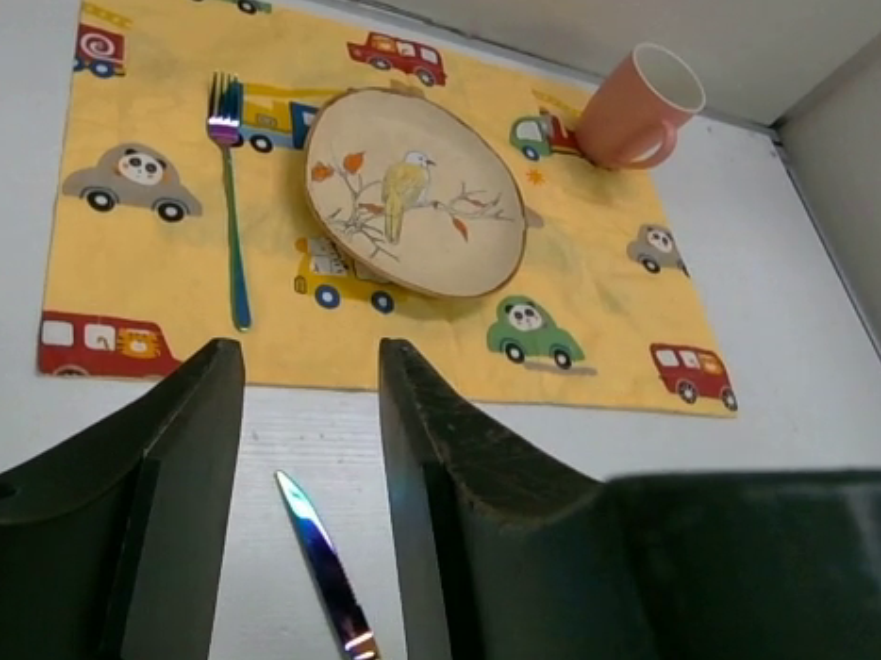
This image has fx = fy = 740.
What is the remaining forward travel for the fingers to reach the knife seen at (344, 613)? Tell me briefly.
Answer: Something like 2.8 cm.
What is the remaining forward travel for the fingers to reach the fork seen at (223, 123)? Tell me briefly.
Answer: Something like 36.0 cm.
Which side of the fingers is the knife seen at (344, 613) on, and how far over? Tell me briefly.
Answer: Approximately 1.1 cm to the right.
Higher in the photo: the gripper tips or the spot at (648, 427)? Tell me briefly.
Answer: In the photo, the gripper tips appear higher than the spot at (648, 427).
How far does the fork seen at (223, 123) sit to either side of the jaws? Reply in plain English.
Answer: 7.8 cm to the left to line up with the fork seen at (223, 123).
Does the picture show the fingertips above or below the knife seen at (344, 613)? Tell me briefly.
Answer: In the picture, the fingertips are above the knife seen at (344, 613).
